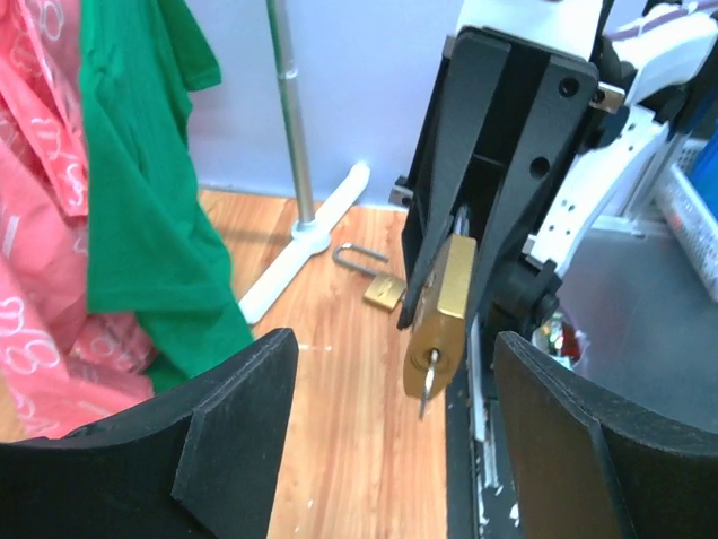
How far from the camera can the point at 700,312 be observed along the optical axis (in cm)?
68.0

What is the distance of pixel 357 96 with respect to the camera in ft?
2.495

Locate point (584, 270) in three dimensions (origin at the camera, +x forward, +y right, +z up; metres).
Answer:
(0.731, 0.350, -0.002)

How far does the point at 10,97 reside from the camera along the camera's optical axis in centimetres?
34.0

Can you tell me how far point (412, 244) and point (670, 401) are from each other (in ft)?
1.726

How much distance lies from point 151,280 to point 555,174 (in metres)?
0.301

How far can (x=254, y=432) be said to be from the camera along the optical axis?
110 mm

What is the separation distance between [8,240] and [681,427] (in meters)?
0.410

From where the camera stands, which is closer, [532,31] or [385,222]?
[532,31]

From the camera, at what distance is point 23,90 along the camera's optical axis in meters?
0.361

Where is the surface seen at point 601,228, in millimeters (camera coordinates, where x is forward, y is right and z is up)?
(805, 415, 70)

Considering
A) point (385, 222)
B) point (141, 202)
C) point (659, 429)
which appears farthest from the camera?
point (385, 222)

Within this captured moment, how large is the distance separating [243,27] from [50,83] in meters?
0.417

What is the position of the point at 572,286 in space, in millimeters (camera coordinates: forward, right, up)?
(706, 320, -25)

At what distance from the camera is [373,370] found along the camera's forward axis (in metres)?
0.598

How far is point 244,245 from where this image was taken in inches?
29.15

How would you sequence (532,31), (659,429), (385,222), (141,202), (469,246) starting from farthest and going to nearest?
1. (385,222)
2. (141,202)
3. (532,31)
4. (469,246)
5. (659,429)

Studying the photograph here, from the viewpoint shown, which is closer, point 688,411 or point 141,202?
point 141,202

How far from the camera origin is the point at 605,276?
28.59 inches

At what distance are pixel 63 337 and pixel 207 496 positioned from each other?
0.415 metres

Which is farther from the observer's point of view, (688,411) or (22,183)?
(688,411)

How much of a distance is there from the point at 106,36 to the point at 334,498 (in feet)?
1.442

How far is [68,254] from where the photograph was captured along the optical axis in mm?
384
